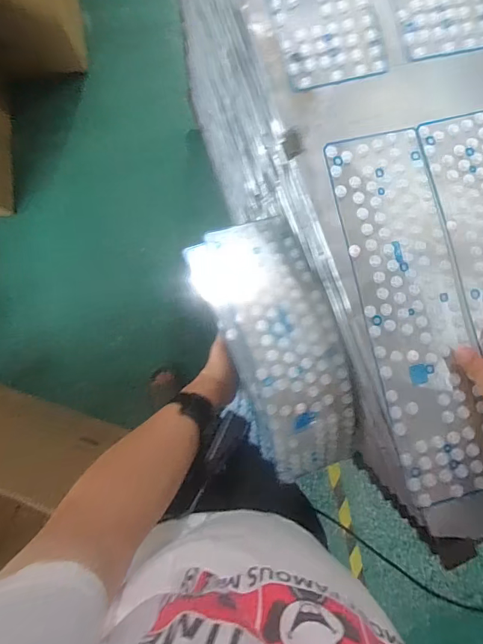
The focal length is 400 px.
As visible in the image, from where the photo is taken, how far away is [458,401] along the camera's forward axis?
0.45 m

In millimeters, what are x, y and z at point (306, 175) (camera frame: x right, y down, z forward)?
(76, -171, 438)

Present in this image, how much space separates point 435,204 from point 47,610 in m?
0.49

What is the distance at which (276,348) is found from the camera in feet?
1.60

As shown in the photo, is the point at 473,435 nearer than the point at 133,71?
Yes

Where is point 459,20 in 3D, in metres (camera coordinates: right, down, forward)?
(0.265, -0.367, 0.430)

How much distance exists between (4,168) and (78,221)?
304 mm

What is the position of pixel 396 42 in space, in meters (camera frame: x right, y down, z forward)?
(0.186, -0.334, 0.430)

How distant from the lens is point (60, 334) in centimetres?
155.1

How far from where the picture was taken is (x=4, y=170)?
1362mm

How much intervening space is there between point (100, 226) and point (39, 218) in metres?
0.22

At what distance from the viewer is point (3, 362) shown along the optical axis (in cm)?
147.4

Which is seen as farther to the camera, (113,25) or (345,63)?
(113,25)

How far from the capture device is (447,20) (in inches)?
16.85

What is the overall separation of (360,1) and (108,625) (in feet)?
2.19

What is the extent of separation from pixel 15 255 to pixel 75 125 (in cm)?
55.1

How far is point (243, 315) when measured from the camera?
1.590 feet

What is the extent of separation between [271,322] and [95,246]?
4.306ft

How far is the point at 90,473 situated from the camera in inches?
16.46

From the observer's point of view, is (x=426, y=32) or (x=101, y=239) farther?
(x=101, y=239)

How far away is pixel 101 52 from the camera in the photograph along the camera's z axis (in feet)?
4.47
